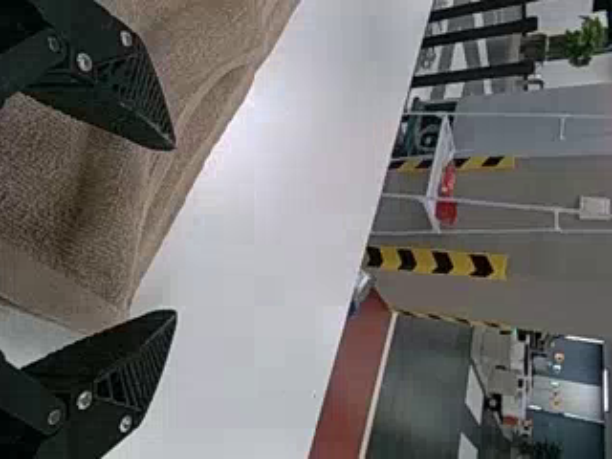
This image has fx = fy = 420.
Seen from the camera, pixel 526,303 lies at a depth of 213.2 centimeters.
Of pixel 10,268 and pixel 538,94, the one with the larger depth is pixel 538,94.
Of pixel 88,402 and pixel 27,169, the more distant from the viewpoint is pixel 27,169.
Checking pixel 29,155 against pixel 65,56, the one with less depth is pixel 65,56.
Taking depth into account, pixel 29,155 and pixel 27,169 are 0.5 centimeters apart.
